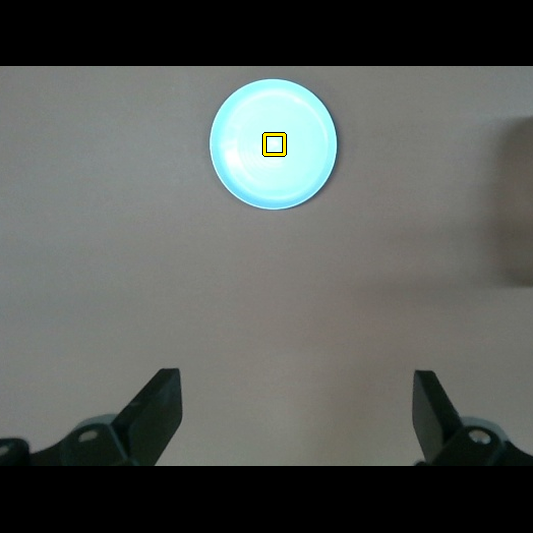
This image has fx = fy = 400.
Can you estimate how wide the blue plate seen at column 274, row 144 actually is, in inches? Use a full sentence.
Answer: The real-world width of the blue plate seen at column 274, row 144 is close to 7.3 inches.
